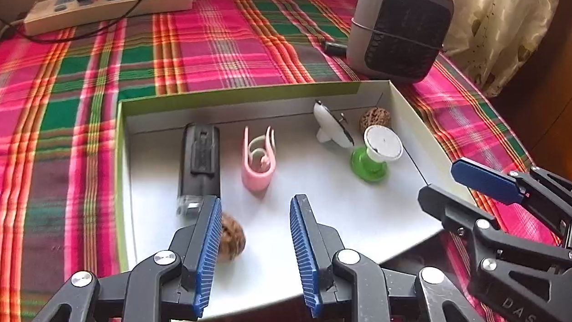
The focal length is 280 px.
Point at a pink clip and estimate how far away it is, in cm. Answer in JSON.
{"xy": [258, 152], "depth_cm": 19.7}
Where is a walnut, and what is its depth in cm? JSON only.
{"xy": [233, 236], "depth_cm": 14.4}
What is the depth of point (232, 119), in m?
0.227
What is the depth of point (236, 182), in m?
0.194
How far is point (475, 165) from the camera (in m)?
0.146
